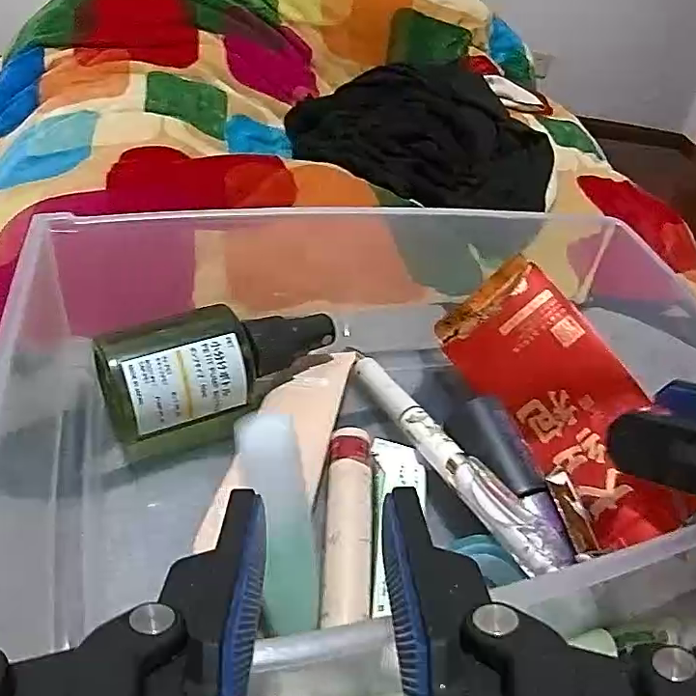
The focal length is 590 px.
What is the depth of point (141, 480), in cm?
20.8
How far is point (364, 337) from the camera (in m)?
0.264
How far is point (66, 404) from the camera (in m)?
0.204
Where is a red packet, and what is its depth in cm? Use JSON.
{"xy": [516, 338], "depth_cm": 23.3}
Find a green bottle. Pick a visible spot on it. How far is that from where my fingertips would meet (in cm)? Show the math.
Where the fingertips would meet: at (326, 512), depth ≈ 13.1 cm
Green bottle: at (189, 368), depth ≈ 19.9 cm
Forward = object depth − fingertip depth = 19.9 − 13.1 = 6.8 cm
Right of the fingertips ≈ -4.7 cm
Down from the fingertips ≈ -3.1 cm
Straight-line distance = √(forward² + right² + down²) = √(6.8² + (-4.7)² + (-3.1)²) = 8.8 cm
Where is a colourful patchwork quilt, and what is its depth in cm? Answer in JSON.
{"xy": [146, 89], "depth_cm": 58.9}
